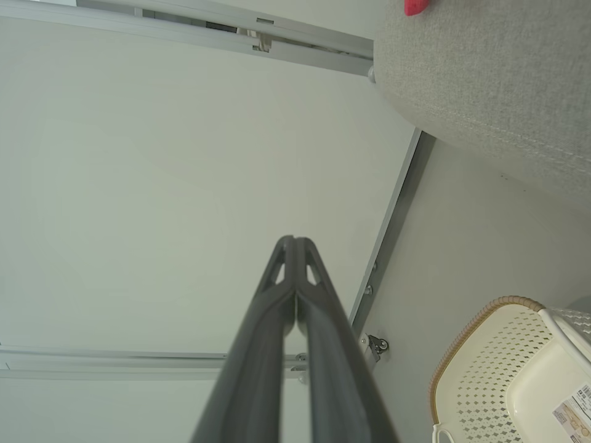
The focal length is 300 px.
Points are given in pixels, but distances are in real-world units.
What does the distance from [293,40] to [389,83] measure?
14.37 inches

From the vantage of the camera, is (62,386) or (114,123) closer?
(114,123)

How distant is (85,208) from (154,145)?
25.9 centimetres

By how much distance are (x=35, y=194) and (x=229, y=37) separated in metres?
0.618

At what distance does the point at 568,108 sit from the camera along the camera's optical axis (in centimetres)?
16.2

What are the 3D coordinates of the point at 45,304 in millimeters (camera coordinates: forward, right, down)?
(890, -775, 257)

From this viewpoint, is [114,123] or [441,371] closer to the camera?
[441,371]

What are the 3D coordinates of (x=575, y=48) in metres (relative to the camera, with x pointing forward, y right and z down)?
(0.150, 0.143, -0.088)

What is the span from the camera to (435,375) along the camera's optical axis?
1.652 feet

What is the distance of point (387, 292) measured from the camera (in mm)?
985

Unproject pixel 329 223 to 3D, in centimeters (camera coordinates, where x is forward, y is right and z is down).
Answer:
(87.0, 9.5, 0.4)

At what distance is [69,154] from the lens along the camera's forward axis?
0.694 m

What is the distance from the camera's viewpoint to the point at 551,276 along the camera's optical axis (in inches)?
19.28

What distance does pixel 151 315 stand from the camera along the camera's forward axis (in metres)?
0.955

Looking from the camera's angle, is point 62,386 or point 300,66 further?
point 62,386

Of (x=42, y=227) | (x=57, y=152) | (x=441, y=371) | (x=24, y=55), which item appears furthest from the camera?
(x=42, y=227)

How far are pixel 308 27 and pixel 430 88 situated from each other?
1.492ft

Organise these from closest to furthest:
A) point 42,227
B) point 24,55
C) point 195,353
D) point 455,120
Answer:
point 455,120
point 24,55
point 42,227
point 195,353

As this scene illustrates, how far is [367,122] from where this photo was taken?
0.745m

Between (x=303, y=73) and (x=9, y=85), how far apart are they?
646 mm

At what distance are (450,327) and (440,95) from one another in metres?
0.593

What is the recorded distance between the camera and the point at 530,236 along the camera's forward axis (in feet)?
1.742

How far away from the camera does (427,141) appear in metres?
0.838
